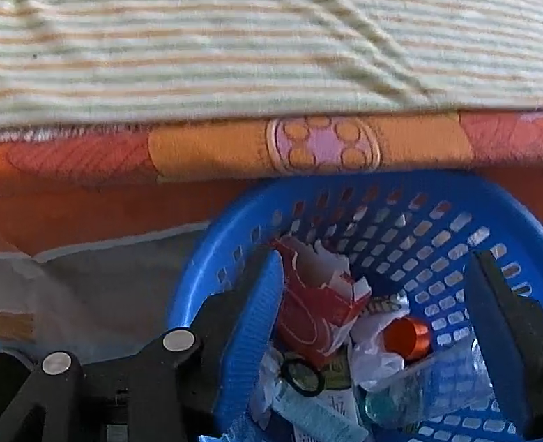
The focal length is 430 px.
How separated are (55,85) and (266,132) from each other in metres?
0.109

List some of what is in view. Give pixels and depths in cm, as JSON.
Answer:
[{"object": "bed", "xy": [19, 163], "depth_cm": 17.8}, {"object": "torn red carton", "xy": [314, 302], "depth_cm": 32.1}, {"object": "blue perforated basket", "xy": [536, 267], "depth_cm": 24.8}, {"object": "orange cap", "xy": [408, 336], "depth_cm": 39.8}]

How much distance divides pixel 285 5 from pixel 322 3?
22 mm

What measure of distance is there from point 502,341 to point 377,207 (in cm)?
23.5

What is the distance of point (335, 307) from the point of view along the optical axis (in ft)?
1.017

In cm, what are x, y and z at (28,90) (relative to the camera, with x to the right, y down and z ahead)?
(-12.4, -5.6, 18.1)

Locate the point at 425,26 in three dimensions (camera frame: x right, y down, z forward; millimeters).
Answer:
(88, -114, 223)

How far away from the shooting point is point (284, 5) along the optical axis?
214 millimetres

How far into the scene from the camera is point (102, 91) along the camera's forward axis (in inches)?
7.38

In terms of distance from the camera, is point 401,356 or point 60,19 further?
point 401,356

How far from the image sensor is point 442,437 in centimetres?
31.7

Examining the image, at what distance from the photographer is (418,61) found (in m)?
0.214

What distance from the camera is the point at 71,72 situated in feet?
0.619

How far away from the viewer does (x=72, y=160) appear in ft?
0.593

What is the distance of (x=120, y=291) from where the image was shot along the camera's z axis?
17.68 inches

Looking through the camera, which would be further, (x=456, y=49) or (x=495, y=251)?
(x=495, y=251)

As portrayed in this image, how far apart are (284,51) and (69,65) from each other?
112 mm
